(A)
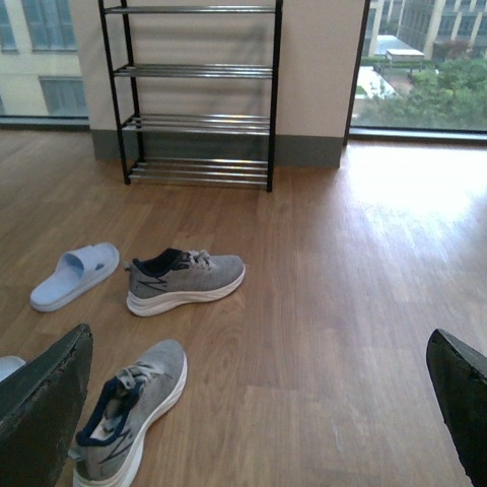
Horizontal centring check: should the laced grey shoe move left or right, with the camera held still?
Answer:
Right
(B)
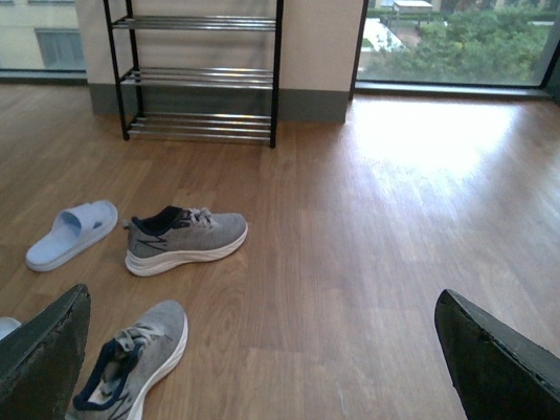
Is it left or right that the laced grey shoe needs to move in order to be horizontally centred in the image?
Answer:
Right
